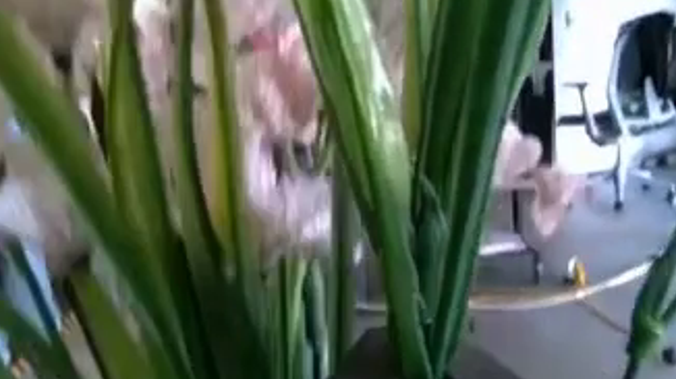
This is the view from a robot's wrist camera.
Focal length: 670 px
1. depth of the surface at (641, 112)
I'd say 157.5 inches.
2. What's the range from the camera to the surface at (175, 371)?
I'd estimate 5.0 inches.
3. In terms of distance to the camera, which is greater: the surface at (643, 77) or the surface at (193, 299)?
It's the surface at (643, 77).
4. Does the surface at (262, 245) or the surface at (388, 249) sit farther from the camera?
The surface at (262, 245) lies farther out.
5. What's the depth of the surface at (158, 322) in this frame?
It's roughly 5.0 inches from the lens.
